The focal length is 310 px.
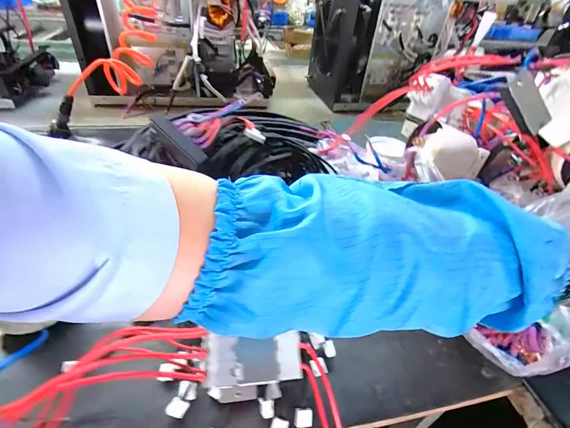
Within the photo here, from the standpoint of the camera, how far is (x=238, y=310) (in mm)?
164

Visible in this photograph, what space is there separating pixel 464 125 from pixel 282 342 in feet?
1.56

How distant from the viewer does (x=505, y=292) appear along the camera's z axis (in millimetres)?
226

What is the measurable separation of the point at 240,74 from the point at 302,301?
0.93 meters

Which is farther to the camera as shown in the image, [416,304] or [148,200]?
[416,304]

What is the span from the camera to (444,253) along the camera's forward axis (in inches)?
7.92

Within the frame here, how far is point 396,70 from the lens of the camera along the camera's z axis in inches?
39.29

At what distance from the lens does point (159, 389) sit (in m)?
0.31

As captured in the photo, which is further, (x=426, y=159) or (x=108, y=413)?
(x=426, y=159)

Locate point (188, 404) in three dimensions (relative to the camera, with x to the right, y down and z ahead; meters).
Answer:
(-0.090, 0.177, 0.290)

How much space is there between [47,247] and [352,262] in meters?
0.14

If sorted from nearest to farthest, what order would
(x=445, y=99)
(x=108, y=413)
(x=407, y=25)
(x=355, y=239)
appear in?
1. (x=355, y=239)
2. (x=108, y=413)
3. (x=445, y=99)
4. (x=407, y=25)

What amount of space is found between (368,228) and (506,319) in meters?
0.16

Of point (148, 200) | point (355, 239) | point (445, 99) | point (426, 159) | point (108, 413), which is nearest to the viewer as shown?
point (148, 200)

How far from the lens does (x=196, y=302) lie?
0.17 meters

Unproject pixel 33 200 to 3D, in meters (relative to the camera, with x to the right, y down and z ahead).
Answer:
(-0.102, -0.005, 0.126)

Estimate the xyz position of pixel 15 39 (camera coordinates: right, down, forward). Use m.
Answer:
(-0.932, -0.604, 1.078)

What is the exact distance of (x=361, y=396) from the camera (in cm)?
31.4

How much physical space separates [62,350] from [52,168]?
299 millimetres

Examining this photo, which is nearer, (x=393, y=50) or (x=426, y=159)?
(x=426, y=159)

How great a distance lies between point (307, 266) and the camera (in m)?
0.16

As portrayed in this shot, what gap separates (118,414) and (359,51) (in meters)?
0.99

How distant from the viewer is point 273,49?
167.8 cm
